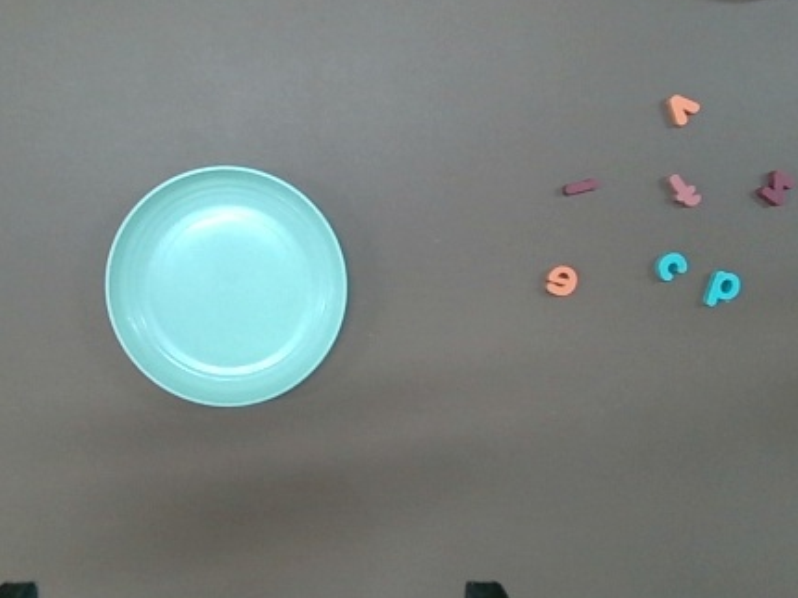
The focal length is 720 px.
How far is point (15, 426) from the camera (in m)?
0.625
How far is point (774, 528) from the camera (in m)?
0.663
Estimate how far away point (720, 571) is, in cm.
66.7
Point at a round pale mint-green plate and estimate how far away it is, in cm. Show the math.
Position in the image: (225, 285)
Endpoints: (106, 286), (346, 286)
Size in the image = 346 - 106 = 240 px
Real size ≈ 19.6 cm
Distance from the camera = focal length × real size / size in the image = 720 × 19.6 / 240 = 58.8 cm
